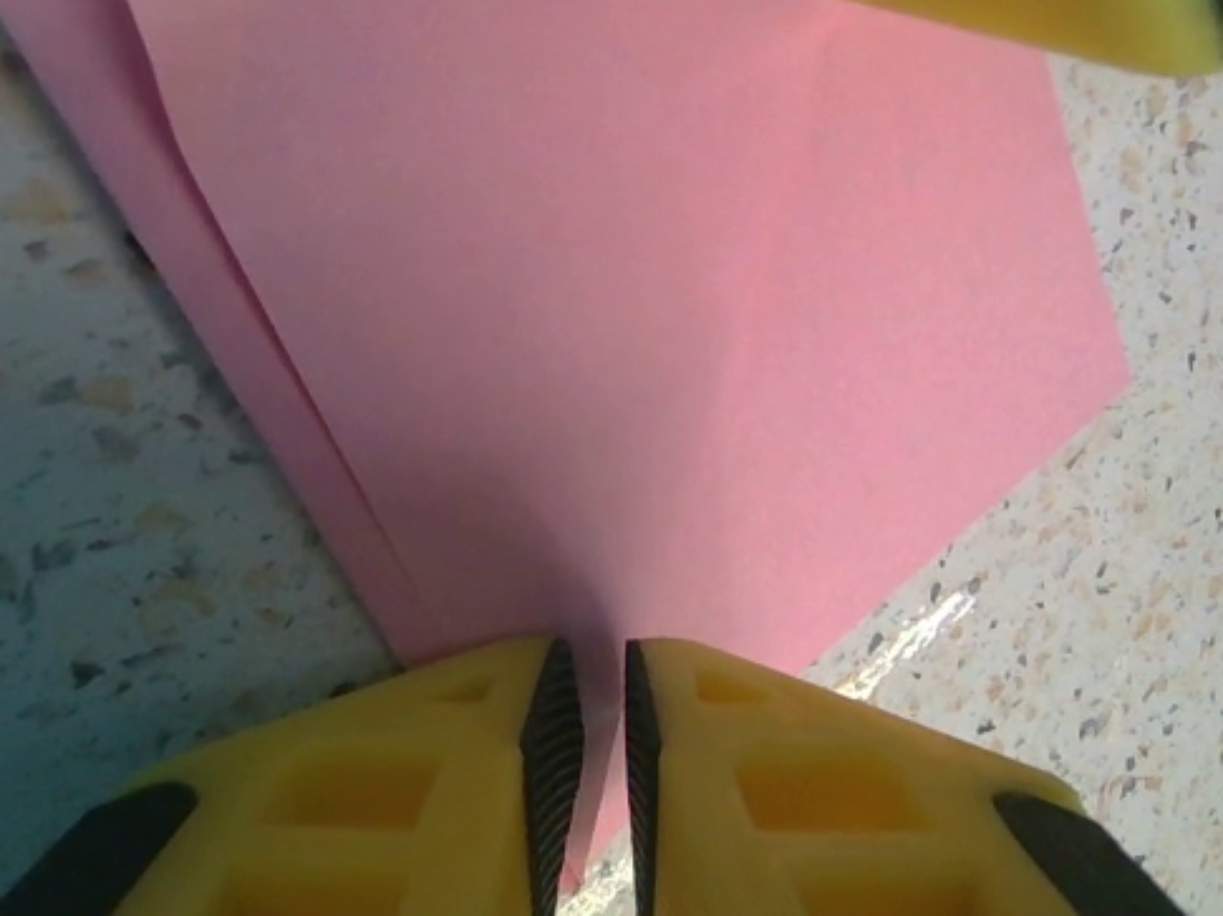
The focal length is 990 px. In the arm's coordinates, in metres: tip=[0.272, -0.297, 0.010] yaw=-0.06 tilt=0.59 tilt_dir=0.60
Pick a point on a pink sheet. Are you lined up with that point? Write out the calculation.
Pink sheet: pixel (659, 288)
Going straight down, the gripper lands at: (587, 682)
Error right in the image ~ 0.008 m
Error up in the image ~ 0.038 m
Image right, in the arm's axes = (cos(yaw), sin(yaw)) = (cos(-0.06), sin(-0.06)) = (0.998, -0.060)
Image up, in the arm's axes = (-sin(yaw), cos(yaw)) = (0.060, 0.998)
Move = error right * image right + error up * image up = 0.008 * (0.998, -0.060) + 0.038 * (0.060, 0.998) = (0.010, 0.037) m
Goal = tip + move = (0.272, -0.297) + (0.010, 0.037) = (0.282, -0.260) m
Length of the move = sqrt(0.010**2 + 0.037**2) = 0.038 m
Lined up (within 0.02 m)? 0.038 >= 0.02, so no
